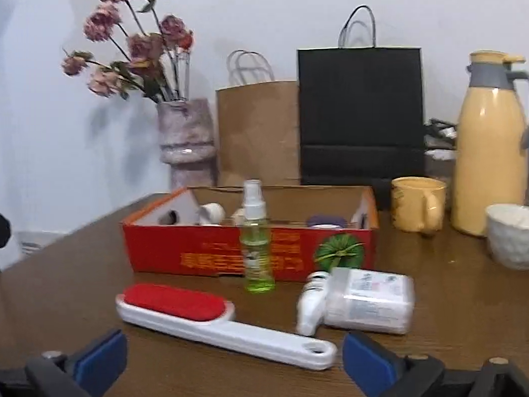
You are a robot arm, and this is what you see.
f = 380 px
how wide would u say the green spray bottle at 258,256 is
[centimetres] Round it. 3 centimetres.
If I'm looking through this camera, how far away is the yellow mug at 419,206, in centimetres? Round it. 56 centimetres.
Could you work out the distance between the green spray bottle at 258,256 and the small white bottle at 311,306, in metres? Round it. 0.09 metres.
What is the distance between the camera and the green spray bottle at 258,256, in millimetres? 412 millimetres.
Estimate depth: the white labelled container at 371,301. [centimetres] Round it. 33 centimetres.
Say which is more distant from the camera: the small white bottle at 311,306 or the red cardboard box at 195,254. The red cardboard box.
